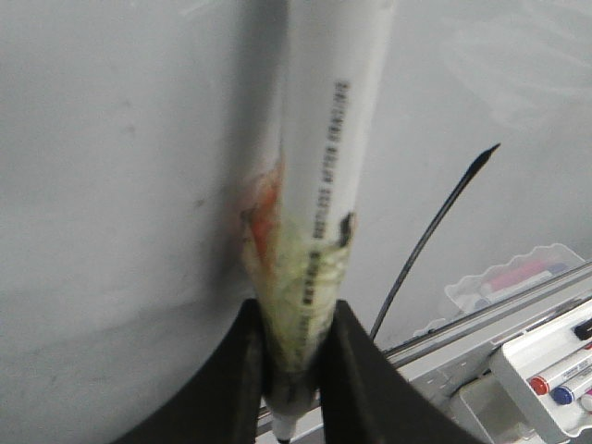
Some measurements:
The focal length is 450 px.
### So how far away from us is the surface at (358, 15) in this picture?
About 6.4 centimeters from the camera.

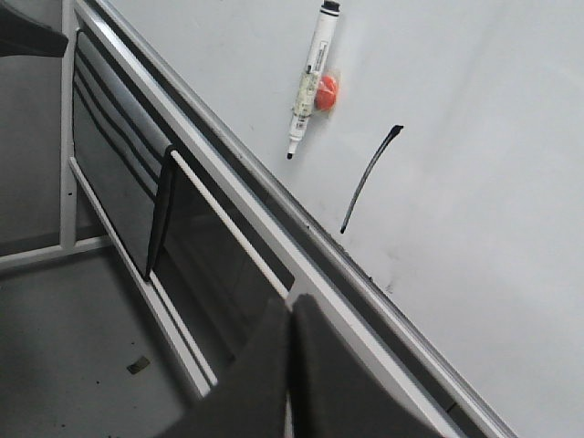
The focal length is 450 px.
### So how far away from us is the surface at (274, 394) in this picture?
About 7.1 centimeters from the camera.

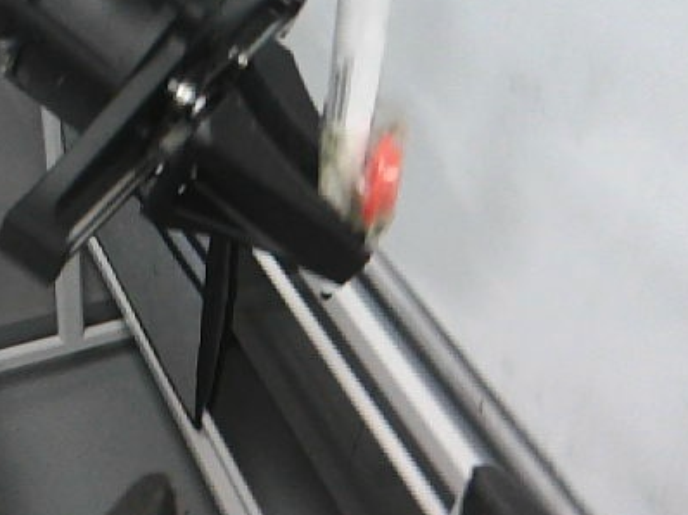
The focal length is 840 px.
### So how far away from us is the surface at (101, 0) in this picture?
About 25.3 centimeters from the camera.

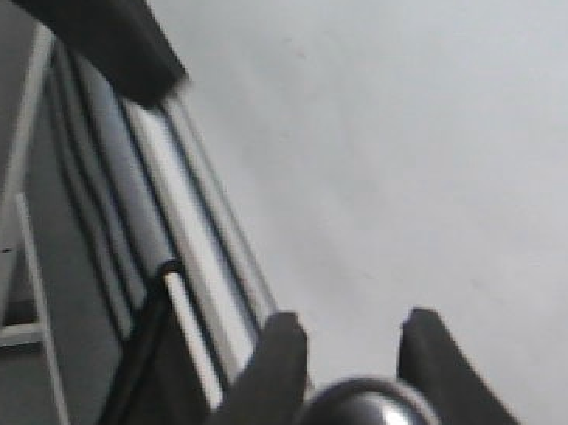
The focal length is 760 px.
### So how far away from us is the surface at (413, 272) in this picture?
About 32.2 centimeters from the camera.

